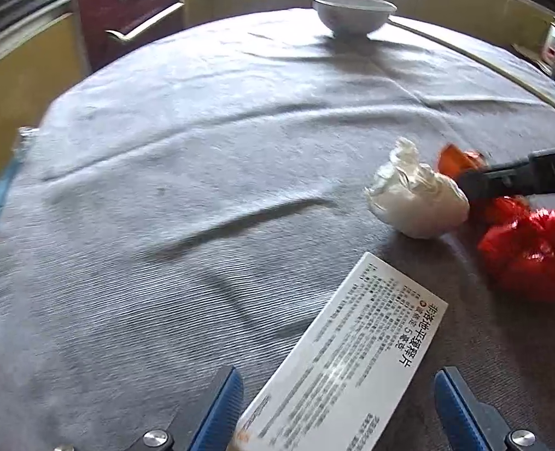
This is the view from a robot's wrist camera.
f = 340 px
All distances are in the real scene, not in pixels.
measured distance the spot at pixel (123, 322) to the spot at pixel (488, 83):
467 mm
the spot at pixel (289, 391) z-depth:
108 mm
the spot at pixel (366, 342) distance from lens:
121 mm
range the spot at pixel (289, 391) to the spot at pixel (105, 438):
90 mm
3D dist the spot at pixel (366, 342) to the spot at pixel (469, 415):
54 mm
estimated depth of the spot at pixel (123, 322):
150 mm
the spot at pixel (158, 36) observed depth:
751 mm
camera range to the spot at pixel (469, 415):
70 mm
